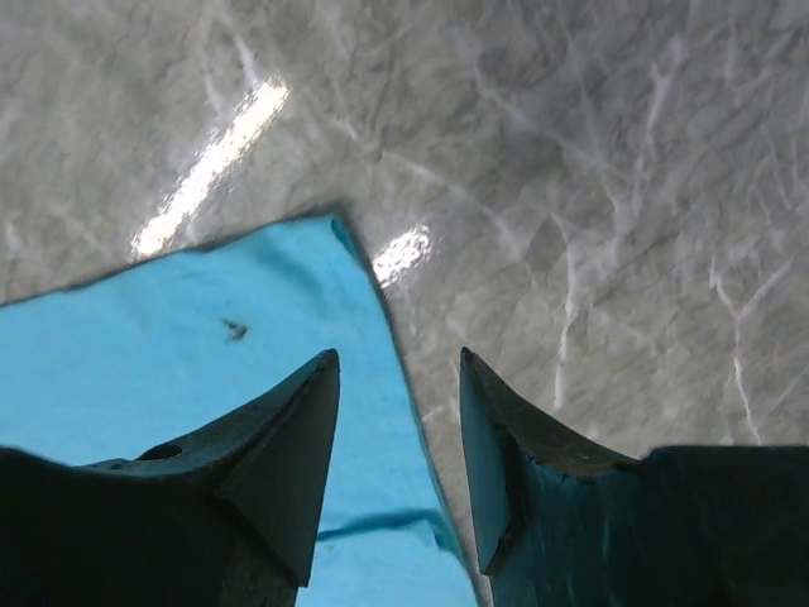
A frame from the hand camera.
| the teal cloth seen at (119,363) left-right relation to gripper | left |
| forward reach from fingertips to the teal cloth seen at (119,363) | 1.6 in |
